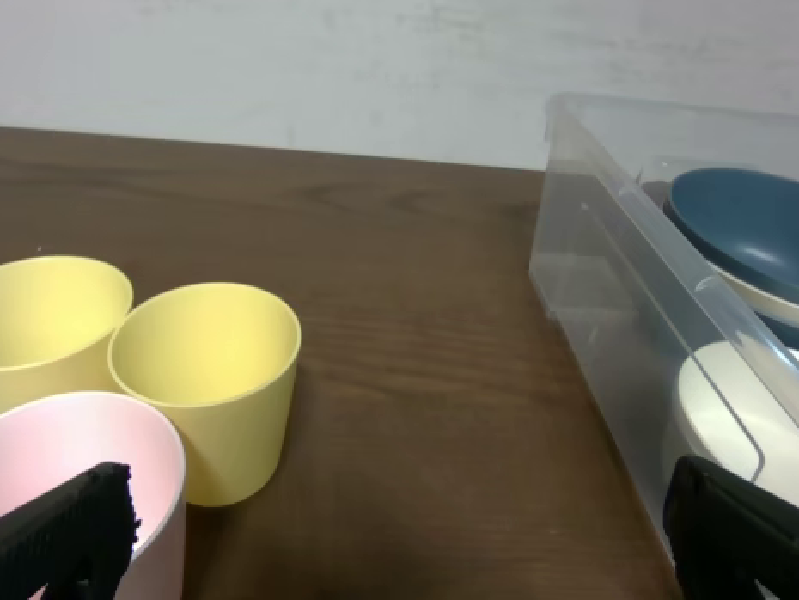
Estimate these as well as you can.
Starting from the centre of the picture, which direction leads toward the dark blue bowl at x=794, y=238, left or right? right
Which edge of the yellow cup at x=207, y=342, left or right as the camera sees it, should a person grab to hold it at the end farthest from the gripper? left
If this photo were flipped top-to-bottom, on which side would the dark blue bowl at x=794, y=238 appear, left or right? right
